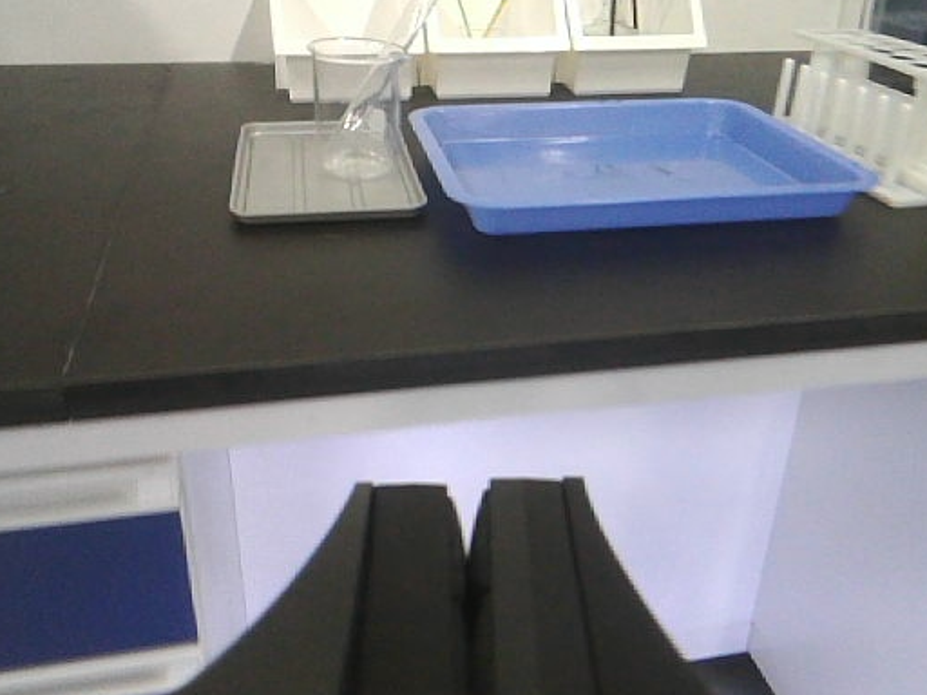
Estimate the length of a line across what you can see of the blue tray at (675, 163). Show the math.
Real size ≈ 32.7 cm
Endpoints: (435, 170), (847, 158)
Size in pixels = √((847 − 435)² + (170 − 158)²) = 412 px
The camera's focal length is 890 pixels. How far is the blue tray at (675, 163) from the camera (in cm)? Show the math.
Distance from the camera = focal length × real size / size in pixels = 890 × 32.7 / 412 = 70.6 cm
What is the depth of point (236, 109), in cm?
91.5
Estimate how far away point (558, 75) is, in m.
1.027
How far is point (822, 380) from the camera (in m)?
0.567
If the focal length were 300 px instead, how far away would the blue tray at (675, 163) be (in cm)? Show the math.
Distance from the camera = focal length × real size / size in pixels = 300 × 32.7 / 412 = 23.8 cm
